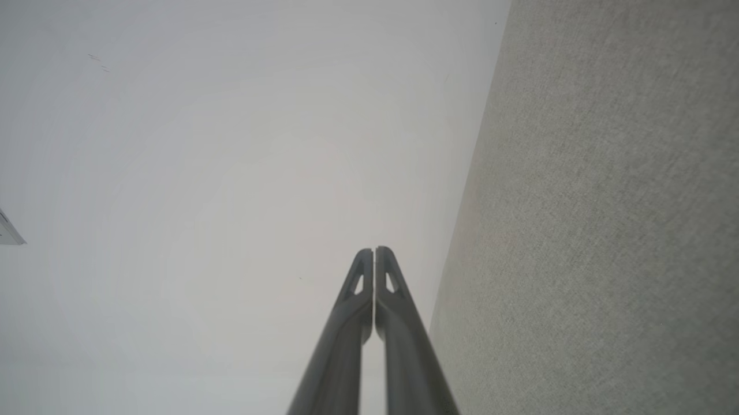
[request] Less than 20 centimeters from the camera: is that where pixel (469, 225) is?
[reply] No.
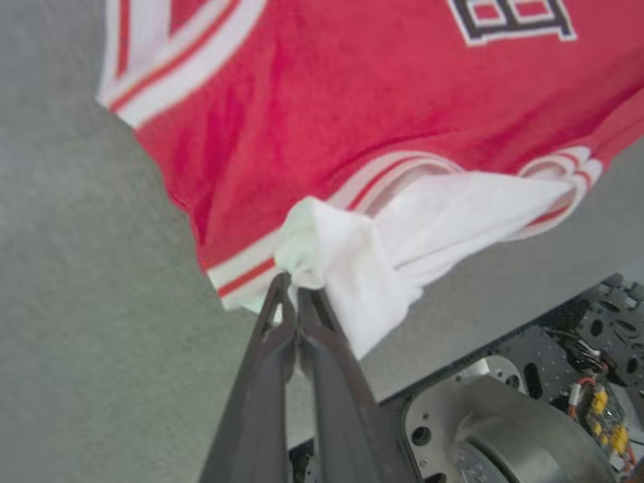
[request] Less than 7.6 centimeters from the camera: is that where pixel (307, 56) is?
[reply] No.
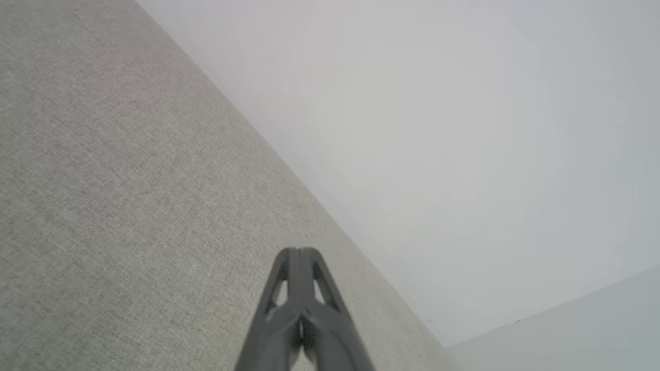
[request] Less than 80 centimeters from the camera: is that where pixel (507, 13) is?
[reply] Yes.
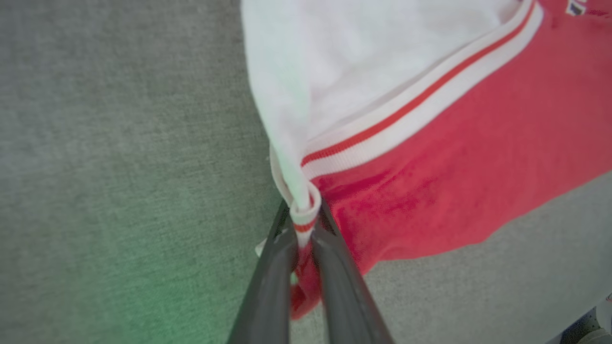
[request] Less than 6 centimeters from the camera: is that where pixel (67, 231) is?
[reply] No.
